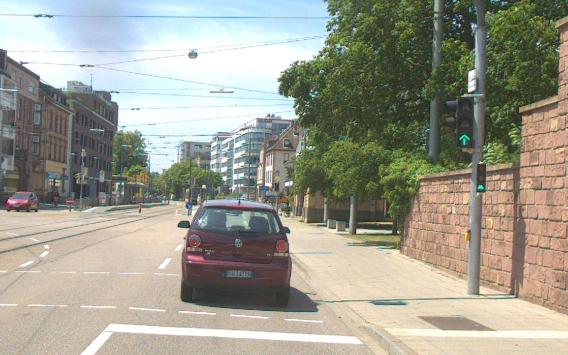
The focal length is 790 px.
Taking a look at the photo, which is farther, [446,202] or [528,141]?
[446,202]

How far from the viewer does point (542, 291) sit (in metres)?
12.1

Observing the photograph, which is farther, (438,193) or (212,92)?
(212,92)

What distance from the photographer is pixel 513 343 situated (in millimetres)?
8394

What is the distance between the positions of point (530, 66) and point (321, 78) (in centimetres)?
696

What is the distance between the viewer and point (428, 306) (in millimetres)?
11739

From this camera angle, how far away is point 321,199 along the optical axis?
5777cm

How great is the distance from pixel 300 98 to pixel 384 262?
9.61 m

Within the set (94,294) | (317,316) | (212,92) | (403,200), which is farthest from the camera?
(212,92)

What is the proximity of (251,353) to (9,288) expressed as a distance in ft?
20.0

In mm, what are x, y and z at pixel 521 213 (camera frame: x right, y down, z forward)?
(3866, 564, 13169)

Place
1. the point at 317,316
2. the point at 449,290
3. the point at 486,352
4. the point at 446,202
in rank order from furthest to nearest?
the point at 446,202 > the point at 449,290 > the point at 317,316 > the point at 486,352

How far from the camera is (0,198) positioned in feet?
227

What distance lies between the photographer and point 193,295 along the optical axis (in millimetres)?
11207

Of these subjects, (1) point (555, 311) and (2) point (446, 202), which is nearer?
(1) point (555, 311)

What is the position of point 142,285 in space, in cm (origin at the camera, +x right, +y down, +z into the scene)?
(-236, 172, 1310)

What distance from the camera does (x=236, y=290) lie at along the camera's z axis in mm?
10883

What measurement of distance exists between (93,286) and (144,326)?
3.98 metres

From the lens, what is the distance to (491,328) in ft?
31.0

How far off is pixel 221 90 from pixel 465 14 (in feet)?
107

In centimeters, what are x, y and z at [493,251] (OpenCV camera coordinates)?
(378, 127, 1455)

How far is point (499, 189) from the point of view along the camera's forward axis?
14.3m

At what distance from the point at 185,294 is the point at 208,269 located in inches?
22.2
